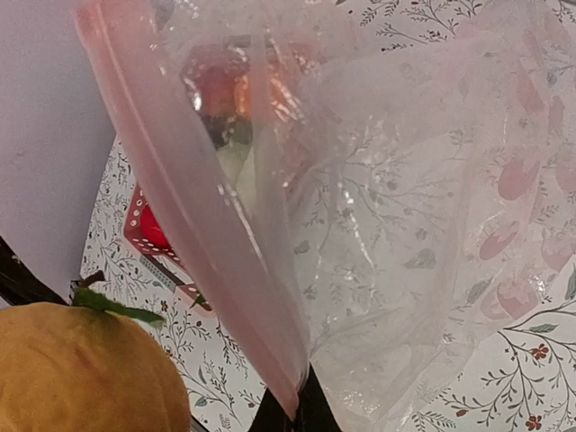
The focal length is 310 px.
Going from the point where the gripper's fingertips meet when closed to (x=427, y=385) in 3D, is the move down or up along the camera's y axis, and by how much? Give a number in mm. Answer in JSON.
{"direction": "down", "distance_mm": 111}

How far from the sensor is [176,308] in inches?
16.69

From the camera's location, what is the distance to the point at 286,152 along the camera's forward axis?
302 mm

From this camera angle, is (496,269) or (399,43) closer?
(496,269)

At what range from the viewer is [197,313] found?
1.315 ft

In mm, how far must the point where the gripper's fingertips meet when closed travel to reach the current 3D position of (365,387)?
190

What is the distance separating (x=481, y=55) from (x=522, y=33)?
0.06 m

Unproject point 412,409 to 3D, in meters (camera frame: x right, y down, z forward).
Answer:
(0.121, 0.191, 0.244)

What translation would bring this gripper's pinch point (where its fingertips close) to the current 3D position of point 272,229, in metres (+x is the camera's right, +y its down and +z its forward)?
(-0.017, -0.038, 0.193)

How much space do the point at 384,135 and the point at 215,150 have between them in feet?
0.56

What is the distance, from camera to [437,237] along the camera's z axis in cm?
26.1

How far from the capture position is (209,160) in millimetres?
283

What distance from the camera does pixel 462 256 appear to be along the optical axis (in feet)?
0.82

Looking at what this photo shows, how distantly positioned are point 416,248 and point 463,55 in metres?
0.21

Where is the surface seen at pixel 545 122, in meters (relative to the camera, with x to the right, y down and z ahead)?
(0.240, -0.086, 0.208)

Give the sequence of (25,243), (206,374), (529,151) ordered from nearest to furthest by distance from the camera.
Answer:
(529,151), (206,374), (25,243)

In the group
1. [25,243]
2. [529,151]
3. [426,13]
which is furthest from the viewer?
[25,243]

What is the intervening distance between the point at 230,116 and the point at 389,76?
6.95 inches

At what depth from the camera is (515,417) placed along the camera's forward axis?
0.19 m

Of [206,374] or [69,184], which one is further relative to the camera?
[69,184]

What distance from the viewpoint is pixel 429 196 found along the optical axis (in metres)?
0.27

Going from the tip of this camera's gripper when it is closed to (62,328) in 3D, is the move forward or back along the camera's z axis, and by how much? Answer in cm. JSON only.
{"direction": "back", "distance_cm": 4.0}

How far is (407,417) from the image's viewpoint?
244mm

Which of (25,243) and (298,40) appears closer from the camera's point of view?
(298,40)

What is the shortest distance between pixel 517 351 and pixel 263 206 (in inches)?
10.97

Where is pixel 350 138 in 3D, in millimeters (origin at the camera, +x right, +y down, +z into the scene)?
(62, -77, 301)

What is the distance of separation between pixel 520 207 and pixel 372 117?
17.3 centimetres
